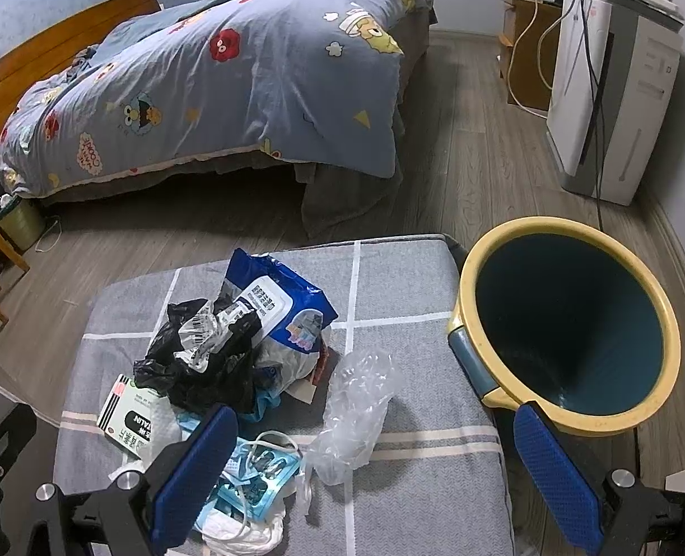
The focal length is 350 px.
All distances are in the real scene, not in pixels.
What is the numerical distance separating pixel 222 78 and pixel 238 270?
48.9 centimetres

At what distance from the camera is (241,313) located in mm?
285

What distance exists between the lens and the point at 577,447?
67 mm

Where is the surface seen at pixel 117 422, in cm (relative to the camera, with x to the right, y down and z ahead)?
(-24.7, 14.5, 28.9)

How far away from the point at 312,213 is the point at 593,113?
0.738 metres

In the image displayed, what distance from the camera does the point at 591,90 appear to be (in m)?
0.568

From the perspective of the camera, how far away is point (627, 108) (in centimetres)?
54.3

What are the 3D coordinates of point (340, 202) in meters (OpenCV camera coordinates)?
(-0.007, -0.172, 0.773)

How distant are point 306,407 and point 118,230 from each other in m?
1.045

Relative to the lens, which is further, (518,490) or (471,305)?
(518,490)

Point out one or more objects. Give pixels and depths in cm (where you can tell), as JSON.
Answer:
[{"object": "clear plastic bag", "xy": [358, 412]}, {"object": "yellow-rimmed teal bin", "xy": [565, 333], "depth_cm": 43.4}]

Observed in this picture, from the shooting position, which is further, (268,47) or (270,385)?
(268,47)

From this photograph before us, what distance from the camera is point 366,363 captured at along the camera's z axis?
0.256 meters

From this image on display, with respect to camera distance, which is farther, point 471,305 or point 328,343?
point 328,343

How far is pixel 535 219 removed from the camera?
357 millimetres

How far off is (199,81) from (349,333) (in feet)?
2.099

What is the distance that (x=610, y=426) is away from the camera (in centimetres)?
19.6

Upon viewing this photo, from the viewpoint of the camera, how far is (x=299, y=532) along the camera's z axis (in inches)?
8.68
